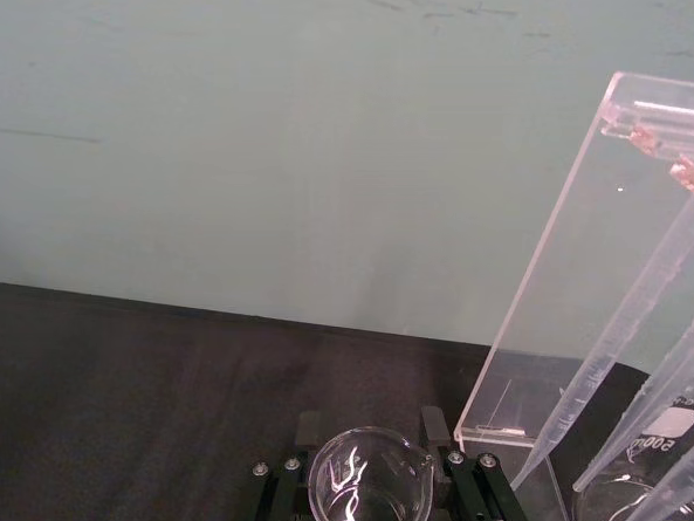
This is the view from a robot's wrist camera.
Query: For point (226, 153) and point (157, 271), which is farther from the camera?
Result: Point (157, 271).
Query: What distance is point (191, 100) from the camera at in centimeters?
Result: Approximately 50.6 cm.
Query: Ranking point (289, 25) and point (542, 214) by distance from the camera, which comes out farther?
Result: Point (542, 214).
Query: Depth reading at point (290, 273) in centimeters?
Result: Approximately 65.1 cm.
